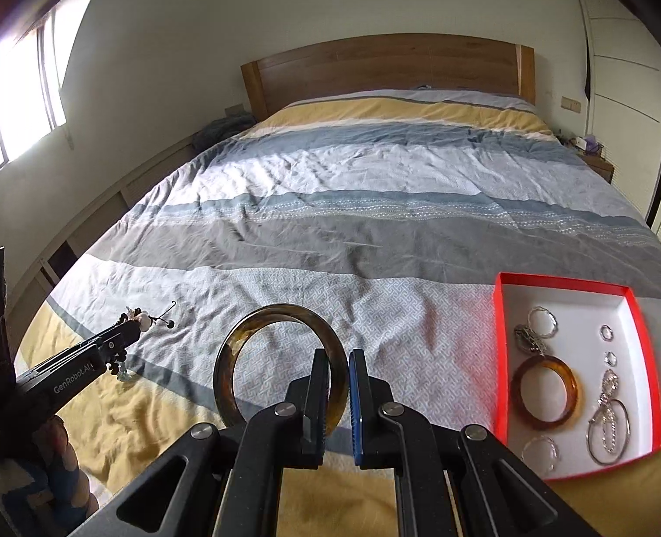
(1) Which is closer: the point at 298,148, the point at 305,206?
Solution: The point at 305,206
(2) Depth of the point at 144,271 from the viewer? A rough figure will do.
Solution: Around 45 centimeters
(3) Distance of the point at 548,234 from the lens? A rough figure will do.
Solution: Around 33 centimeters
(4) what depth is the point at 476,310 at
A rough figure will do.
Solution: Around 26 centimeters
